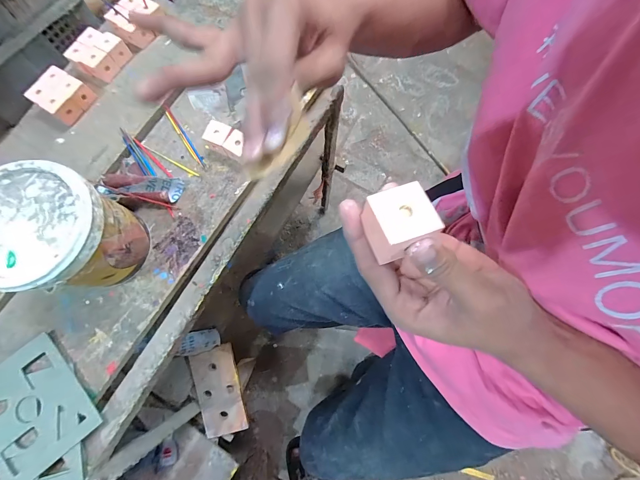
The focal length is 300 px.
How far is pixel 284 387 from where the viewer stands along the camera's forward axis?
957 millimetres

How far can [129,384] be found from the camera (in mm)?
393

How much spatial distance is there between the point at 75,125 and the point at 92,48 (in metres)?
0.120

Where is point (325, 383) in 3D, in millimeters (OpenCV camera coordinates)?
(17, 448, 939)

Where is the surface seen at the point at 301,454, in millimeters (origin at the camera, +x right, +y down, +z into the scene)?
(-31, 361, 506)

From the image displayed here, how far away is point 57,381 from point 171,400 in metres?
0.326

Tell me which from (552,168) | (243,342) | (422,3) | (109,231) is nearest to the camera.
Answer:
(552,168)

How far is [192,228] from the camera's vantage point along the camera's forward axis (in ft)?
1.366

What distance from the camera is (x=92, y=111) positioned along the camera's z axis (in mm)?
459

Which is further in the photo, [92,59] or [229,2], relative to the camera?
[229,2]

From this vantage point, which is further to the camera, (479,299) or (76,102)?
(76,102)

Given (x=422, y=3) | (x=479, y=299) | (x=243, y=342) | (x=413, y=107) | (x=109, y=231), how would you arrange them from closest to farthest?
(x=479, y=299) → (x=422, y=3) → (x=109, y=231) → (x=243, y=342) → (x=413, y=107)

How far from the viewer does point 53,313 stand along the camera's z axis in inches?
15.37

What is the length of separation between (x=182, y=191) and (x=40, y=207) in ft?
0.517

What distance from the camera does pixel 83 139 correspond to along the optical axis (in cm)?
44.8

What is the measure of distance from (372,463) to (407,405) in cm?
11.1

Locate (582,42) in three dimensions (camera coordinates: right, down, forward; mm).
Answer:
(152, -114, 174)

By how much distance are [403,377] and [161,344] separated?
334mm

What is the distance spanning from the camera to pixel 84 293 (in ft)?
1.295

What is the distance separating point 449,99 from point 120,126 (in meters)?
1.195

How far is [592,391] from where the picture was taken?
21.1cm

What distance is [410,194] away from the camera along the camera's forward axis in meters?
0.161
